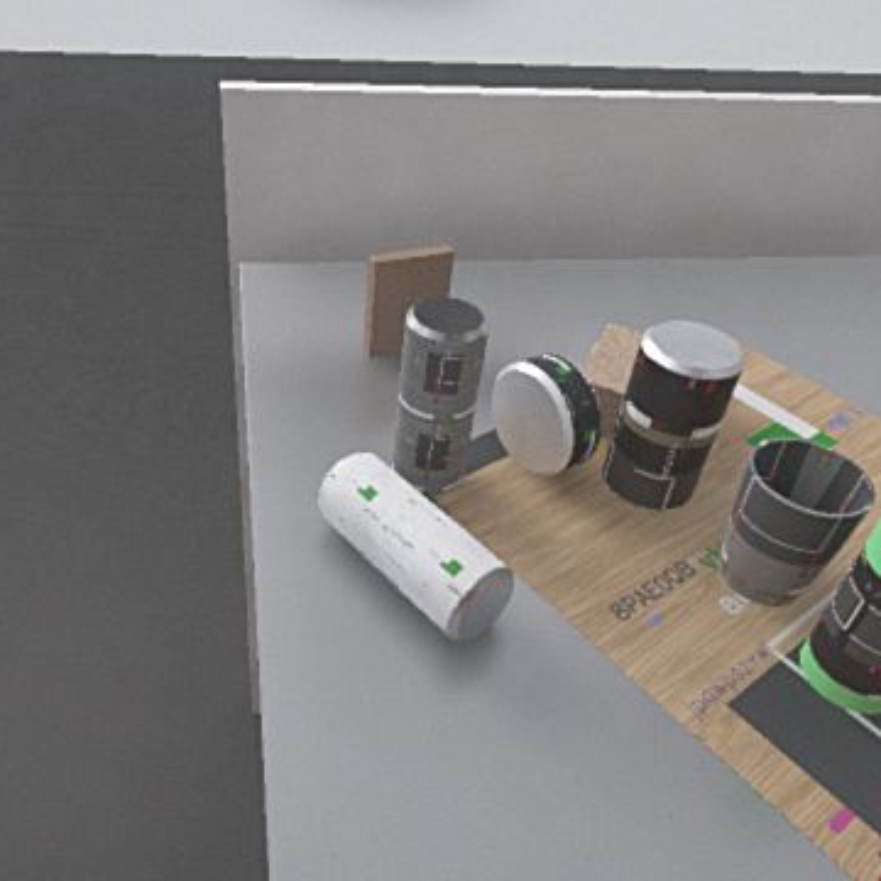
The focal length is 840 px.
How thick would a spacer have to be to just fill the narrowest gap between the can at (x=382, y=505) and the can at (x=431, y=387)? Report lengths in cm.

2.0 cm

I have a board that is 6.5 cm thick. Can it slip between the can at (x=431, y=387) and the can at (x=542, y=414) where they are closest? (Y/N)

N

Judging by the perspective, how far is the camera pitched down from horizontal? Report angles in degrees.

38 deg

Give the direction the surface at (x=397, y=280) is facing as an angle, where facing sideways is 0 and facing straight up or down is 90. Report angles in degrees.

0 deg

